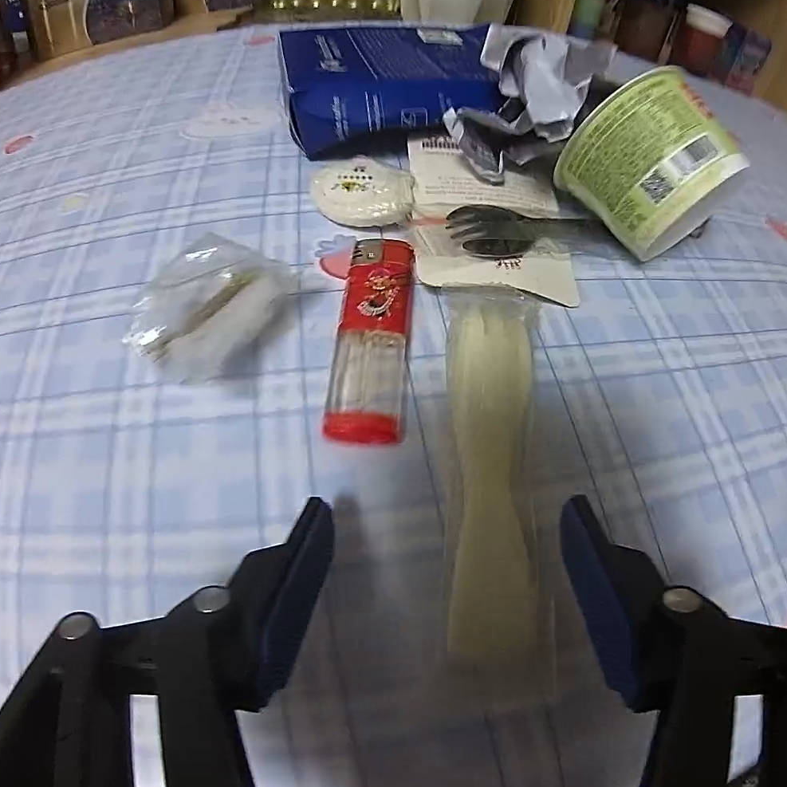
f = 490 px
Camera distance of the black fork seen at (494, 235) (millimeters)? approximately 189 millimeters
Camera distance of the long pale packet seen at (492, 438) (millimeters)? approximately 138 millimeters
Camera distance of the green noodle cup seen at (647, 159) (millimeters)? approximately 165 millimeters
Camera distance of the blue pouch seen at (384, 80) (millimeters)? approximately 207 millimeters
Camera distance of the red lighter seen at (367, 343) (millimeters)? approximately 157 millimeters
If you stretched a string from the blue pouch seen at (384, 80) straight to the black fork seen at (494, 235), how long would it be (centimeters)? approximately 10.3 centimeters
